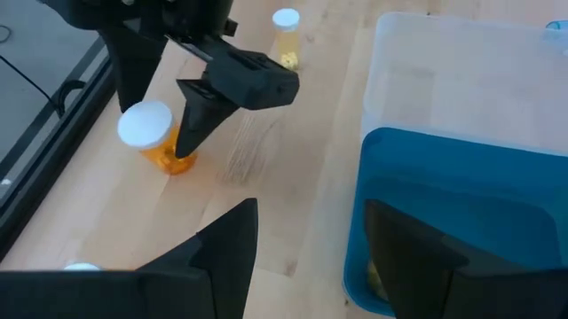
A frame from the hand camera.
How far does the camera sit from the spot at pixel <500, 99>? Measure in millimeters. 294 millimeters
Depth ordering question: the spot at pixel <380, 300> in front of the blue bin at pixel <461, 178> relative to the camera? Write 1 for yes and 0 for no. 1
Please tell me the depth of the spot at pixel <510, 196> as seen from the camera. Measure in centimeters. 24.6 centimeters
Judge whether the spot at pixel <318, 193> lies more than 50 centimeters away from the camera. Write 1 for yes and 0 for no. 0
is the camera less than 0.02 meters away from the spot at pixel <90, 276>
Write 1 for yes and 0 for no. 0
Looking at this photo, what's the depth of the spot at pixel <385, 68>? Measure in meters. 0.321 meters
